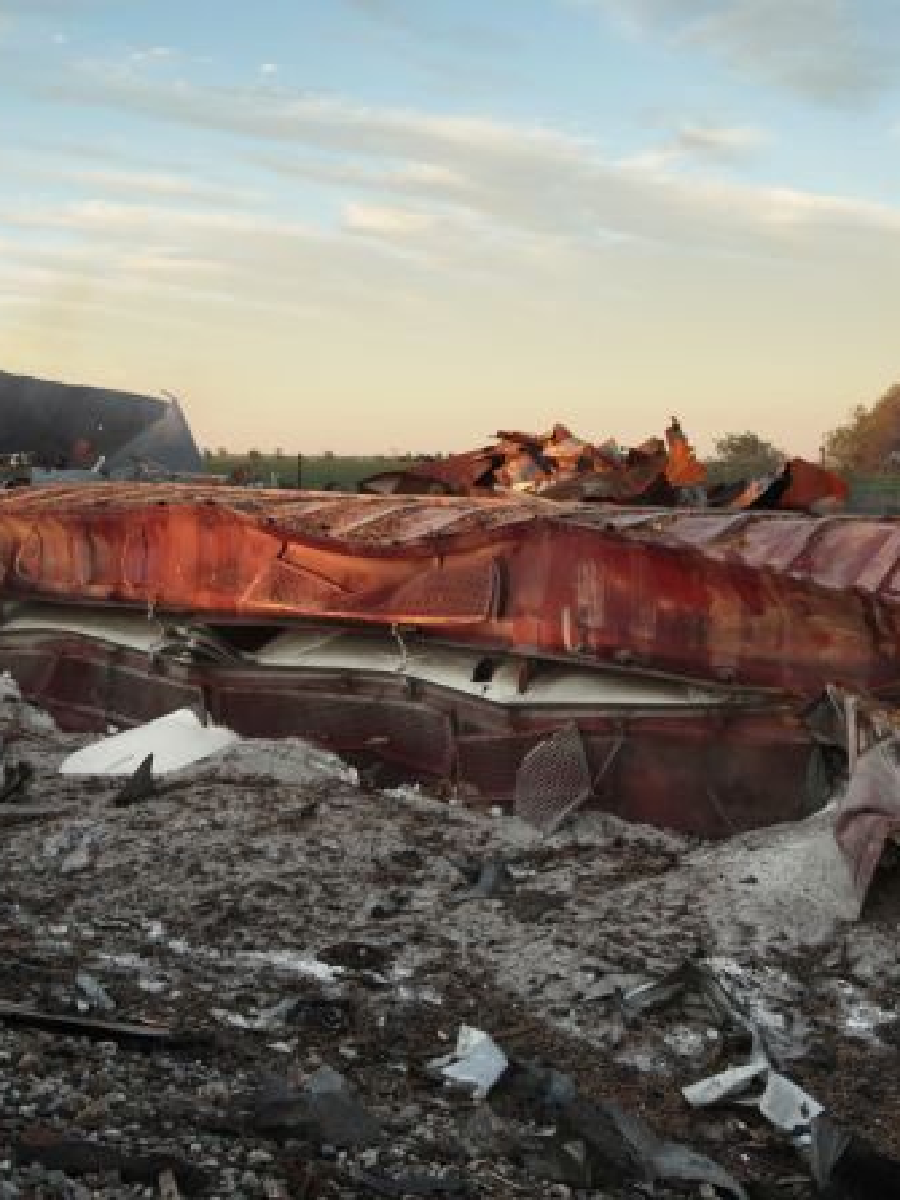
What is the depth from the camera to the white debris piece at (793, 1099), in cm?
462.9
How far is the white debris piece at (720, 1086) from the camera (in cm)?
475.0
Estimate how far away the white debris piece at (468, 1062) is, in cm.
477.3
